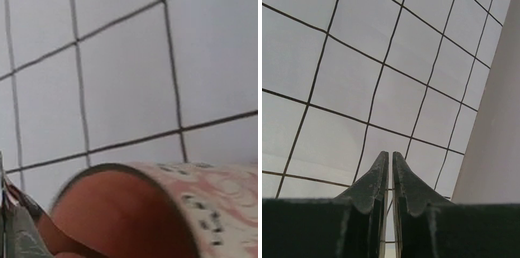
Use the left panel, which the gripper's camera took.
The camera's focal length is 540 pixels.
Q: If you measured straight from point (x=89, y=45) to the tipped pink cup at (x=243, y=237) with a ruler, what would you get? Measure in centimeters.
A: 22.5
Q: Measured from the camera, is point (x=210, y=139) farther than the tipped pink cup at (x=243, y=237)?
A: yep
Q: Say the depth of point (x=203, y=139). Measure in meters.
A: 0.326
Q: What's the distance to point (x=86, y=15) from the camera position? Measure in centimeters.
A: 39.8
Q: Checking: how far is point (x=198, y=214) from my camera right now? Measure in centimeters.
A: 19.4
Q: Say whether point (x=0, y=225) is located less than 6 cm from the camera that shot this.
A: nope
